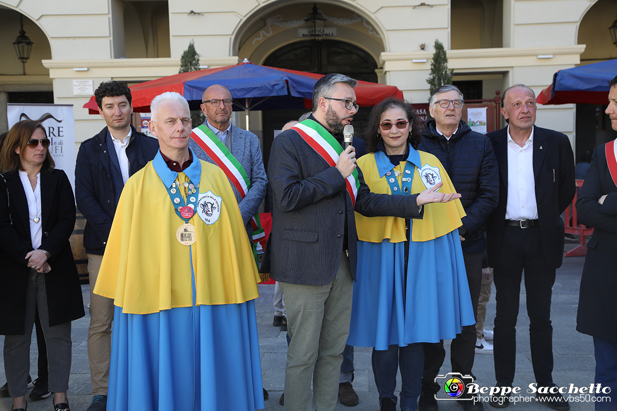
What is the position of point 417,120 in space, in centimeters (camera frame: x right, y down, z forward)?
(71, -55, 335)

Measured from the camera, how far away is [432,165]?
10.7ft

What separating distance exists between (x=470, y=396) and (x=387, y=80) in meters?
7.64

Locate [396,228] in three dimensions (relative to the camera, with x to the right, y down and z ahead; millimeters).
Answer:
(540, 143, 3166)

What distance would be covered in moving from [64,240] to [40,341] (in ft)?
3.03

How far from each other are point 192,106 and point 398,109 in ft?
14.2

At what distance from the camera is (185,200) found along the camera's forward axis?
269cm

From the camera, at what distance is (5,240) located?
332 cm

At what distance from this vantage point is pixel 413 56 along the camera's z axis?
980cm

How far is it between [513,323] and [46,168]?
344cm

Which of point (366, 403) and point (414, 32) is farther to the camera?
point (414, 32)

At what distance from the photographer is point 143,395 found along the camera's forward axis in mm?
2576

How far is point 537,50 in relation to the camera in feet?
31.6

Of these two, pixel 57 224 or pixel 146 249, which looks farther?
pixel 57 224

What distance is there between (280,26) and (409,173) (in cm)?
912

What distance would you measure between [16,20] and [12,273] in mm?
10701

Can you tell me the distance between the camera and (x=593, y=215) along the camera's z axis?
2938 mm

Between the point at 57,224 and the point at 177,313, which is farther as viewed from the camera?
the point at 57,224

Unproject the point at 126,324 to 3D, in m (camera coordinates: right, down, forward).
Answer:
(-0.94, 0.61, 2.64)

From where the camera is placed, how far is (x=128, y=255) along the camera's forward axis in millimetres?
2600

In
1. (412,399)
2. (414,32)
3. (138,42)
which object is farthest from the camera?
(138,42)

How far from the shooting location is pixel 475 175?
3461 mm

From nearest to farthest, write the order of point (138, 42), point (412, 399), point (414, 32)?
point (412, 399) < point (414, 32) < point (138, 42)
